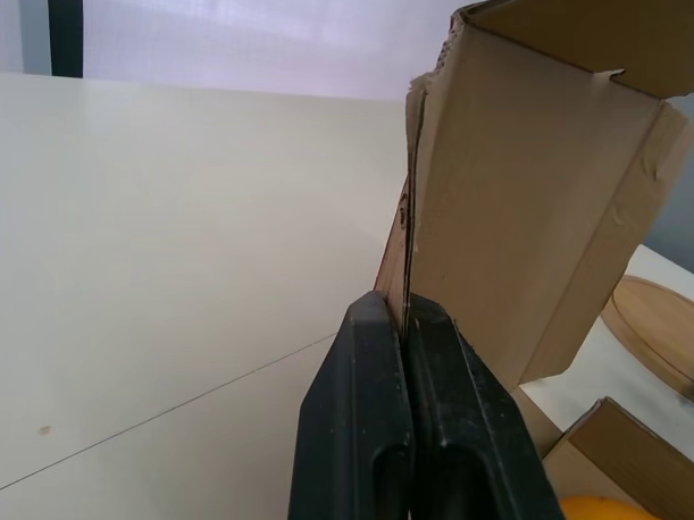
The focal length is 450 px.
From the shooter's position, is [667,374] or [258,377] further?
[667,374]

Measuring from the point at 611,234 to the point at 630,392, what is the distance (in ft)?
0.576

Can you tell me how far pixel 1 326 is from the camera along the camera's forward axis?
205mm

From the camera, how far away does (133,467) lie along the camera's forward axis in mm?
175

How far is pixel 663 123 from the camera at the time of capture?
0.687 ft

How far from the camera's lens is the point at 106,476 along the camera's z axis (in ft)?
0.554

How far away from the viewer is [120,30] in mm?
670

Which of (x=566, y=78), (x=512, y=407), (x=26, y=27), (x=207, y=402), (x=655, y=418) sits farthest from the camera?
(x=26, y=27)

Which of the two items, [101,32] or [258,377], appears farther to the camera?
[101,32]

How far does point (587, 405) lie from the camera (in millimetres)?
309

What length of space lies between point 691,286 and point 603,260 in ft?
1.503

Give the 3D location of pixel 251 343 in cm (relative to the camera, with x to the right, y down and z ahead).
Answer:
(-5.3, 4.6, 24.8)

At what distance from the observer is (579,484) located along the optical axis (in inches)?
9.34

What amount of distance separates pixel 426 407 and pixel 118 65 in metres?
0.798

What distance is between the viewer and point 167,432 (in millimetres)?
191

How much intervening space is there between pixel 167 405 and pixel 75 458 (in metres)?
0.040

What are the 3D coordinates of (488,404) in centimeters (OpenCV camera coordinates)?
(2.0, 2.0, 6.3)

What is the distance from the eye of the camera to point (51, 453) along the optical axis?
6.70 inches

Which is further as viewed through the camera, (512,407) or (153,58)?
(153,58)

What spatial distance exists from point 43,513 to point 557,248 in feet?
0.780

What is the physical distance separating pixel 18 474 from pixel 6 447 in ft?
0.040

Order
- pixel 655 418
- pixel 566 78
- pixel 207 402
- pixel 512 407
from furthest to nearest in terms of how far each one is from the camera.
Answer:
pixel 655 418
pixel 207 402
pixel 566 78
pixel 512 407

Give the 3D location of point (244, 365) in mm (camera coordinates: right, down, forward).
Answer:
(-54, 55, 234)
